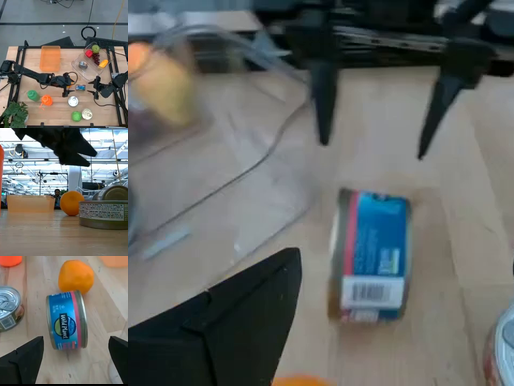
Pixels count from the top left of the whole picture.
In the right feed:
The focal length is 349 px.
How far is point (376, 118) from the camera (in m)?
0.376
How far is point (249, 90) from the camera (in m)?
0.413
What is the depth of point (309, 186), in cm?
31.6
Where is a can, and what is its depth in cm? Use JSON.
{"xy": [374, 254], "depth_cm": 18.6}
